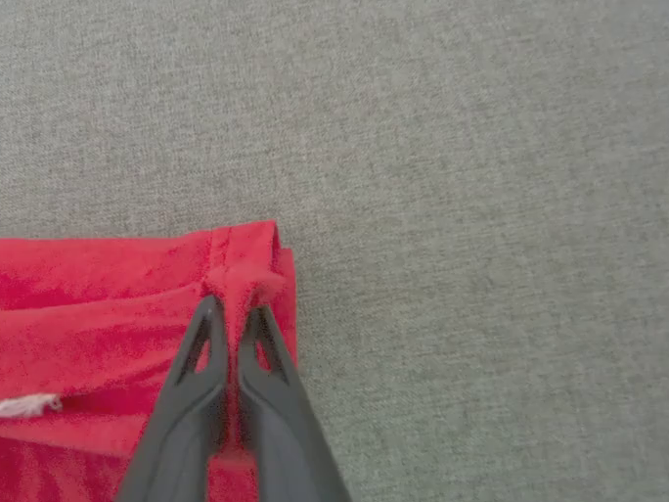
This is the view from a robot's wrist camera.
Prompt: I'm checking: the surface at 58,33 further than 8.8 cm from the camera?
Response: yep

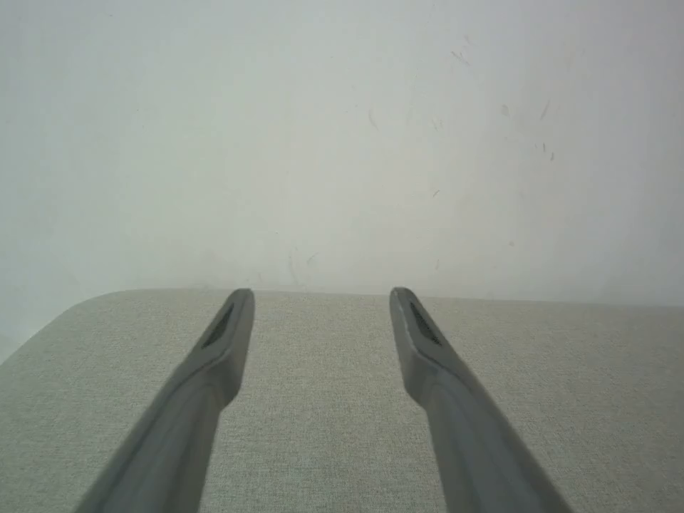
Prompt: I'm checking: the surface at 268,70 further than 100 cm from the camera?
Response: nope

